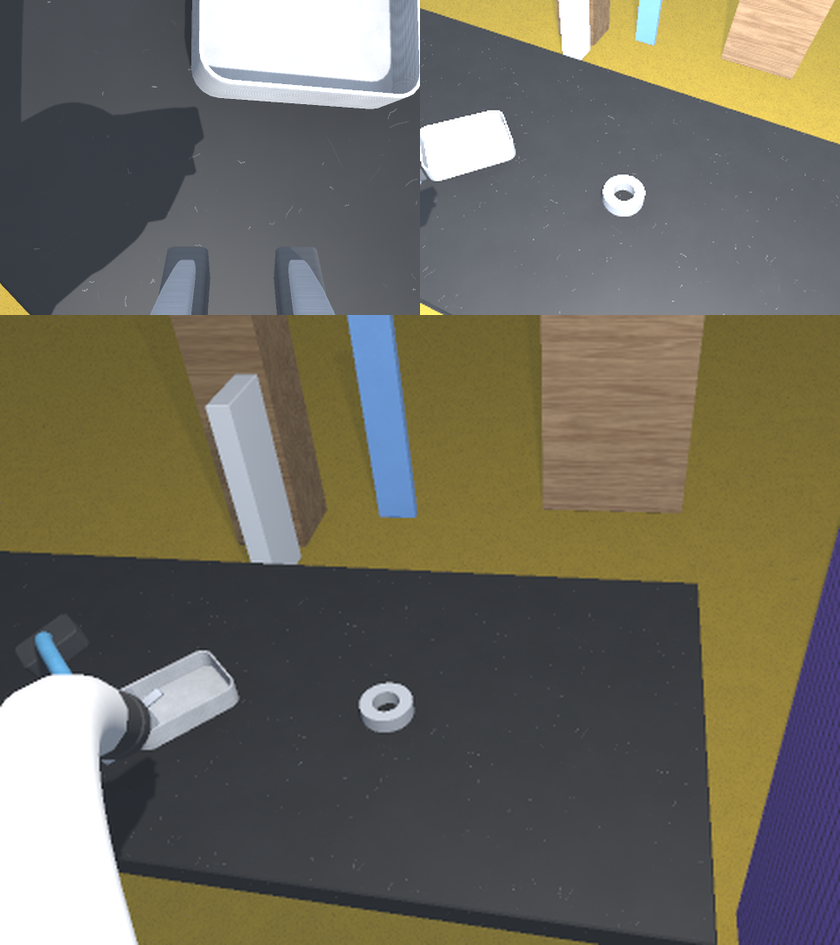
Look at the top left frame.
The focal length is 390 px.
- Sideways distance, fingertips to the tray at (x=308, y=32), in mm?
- About 41mm right, I think.
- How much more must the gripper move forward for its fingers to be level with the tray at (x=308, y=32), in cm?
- Around 16.5cm to go.
